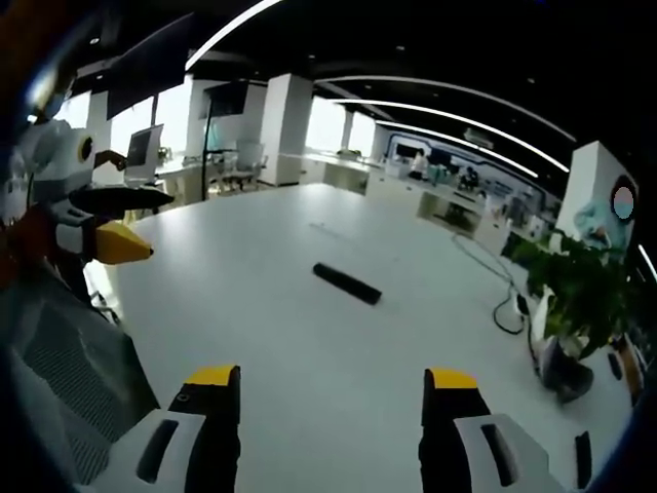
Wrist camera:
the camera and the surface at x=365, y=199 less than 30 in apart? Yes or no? no
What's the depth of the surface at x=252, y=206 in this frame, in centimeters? 76.1 cm
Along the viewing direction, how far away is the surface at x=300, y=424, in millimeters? 195 mm
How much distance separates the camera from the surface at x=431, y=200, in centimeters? 287.3 cm
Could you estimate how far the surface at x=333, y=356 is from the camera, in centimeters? 28.8 cm
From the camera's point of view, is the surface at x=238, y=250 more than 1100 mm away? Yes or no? no
